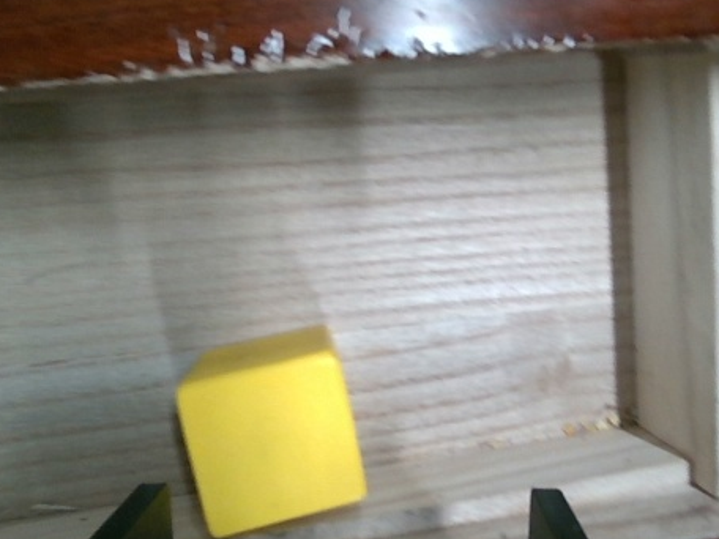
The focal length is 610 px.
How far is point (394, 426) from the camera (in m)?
0.24
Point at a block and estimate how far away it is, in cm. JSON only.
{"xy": [270, 429], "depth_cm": 18.4}
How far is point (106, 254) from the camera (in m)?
0.21
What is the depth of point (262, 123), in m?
0.22
